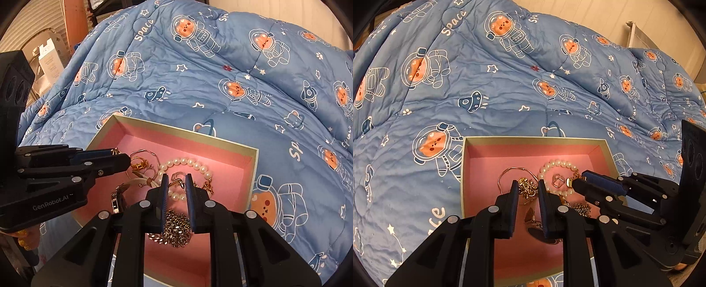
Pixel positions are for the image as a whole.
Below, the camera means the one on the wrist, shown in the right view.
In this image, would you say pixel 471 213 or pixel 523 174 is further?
pixel 523 174

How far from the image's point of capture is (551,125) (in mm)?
221

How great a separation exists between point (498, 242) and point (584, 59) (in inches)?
16.79

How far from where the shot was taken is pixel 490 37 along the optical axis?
8.26 inches

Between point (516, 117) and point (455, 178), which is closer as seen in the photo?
point (455, 178)

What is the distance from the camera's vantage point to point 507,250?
12.2cm

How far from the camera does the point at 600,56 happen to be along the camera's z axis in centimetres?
29.8

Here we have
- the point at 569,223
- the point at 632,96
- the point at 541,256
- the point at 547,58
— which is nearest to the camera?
the point at 569,223

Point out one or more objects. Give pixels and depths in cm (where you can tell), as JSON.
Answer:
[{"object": "thin rose-gold bangle", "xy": [507, 172]}, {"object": "blue astronaut-print quilt", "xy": [485, 89], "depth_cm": 24.3}, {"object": "pearl bracelet", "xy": [558, 165]}, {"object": "pink-lined box", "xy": [534, 141], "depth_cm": 15.8}]

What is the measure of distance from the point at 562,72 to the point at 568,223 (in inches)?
13.90

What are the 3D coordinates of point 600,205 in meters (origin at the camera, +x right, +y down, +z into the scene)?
(0.068, 0.054, 0.108)

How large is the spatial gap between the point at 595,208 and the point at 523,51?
1.161 feet

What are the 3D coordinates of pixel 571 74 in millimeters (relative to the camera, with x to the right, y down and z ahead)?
(113, -198, 311)

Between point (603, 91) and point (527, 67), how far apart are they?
0.744 ft

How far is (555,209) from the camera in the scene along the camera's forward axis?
7.9 centimetres

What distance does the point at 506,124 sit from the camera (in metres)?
0.216

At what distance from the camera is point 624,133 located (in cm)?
31.4

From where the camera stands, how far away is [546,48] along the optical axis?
26.0 cm
